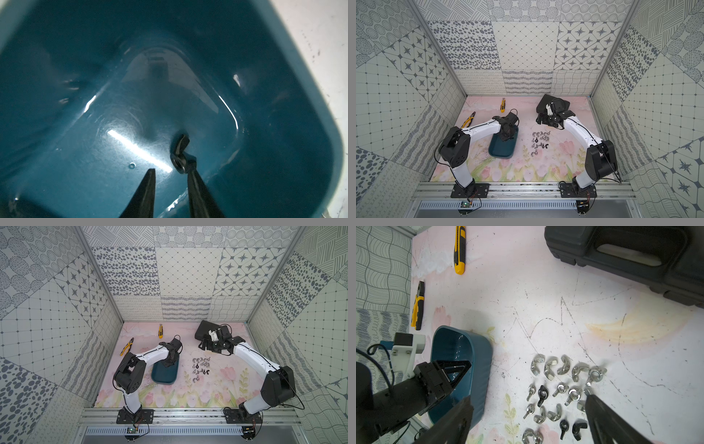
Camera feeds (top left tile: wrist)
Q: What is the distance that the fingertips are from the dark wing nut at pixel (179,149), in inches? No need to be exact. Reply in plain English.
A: Straight-line range from the fingertips to the dark wing nut at pixel (179,149): 1 inch.
